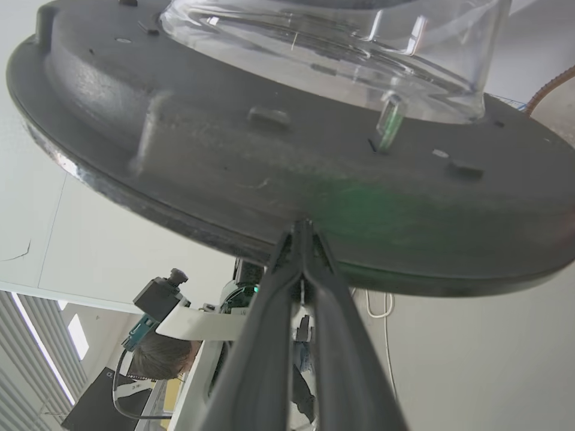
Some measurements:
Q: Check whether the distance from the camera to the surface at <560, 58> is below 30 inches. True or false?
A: True
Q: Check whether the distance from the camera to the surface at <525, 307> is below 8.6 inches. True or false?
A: False
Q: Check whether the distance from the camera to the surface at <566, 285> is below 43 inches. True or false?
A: True
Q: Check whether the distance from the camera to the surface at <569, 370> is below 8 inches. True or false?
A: False
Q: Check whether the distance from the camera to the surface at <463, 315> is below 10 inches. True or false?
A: False
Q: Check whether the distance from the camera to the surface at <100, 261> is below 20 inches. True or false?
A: False
